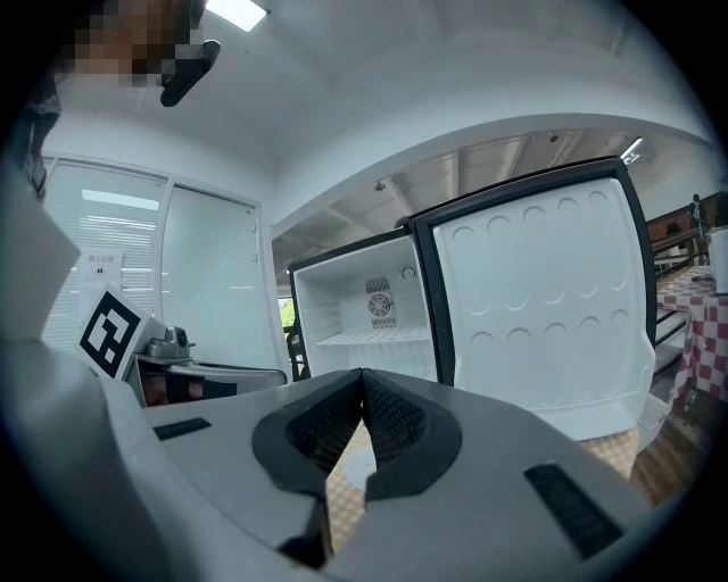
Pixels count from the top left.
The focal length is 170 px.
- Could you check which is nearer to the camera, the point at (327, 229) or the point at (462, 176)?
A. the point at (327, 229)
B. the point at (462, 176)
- B.
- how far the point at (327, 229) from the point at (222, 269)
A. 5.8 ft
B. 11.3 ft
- B.
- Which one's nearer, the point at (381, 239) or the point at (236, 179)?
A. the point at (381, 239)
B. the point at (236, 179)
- A.
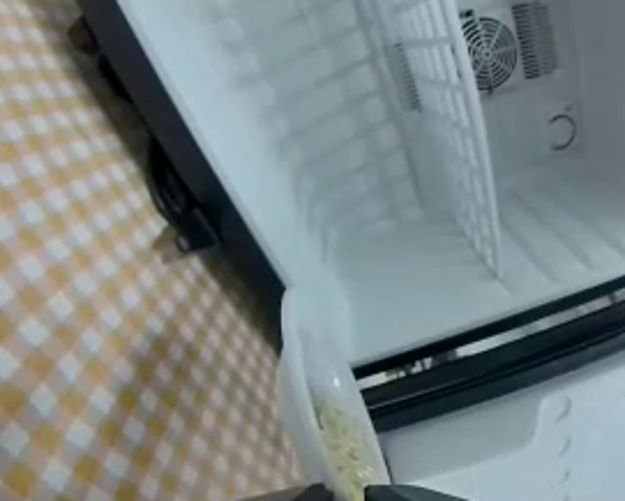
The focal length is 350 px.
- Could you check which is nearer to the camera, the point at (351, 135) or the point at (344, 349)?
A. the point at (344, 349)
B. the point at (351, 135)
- A.
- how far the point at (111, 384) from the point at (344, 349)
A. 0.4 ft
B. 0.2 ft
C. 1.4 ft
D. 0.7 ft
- D.
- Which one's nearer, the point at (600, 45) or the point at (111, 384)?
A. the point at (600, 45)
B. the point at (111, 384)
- B.
